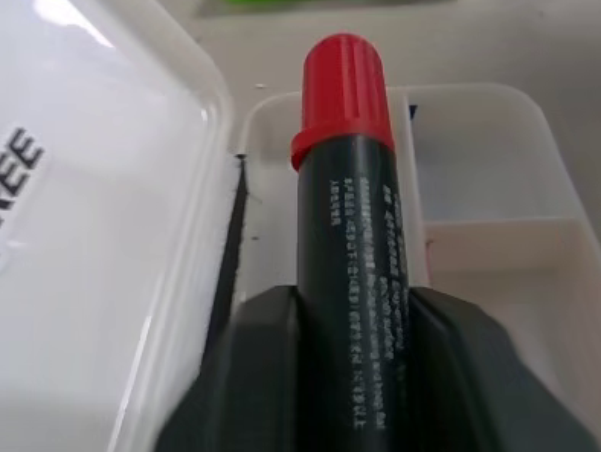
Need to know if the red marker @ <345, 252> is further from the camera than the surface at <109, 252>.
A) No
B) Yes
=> A
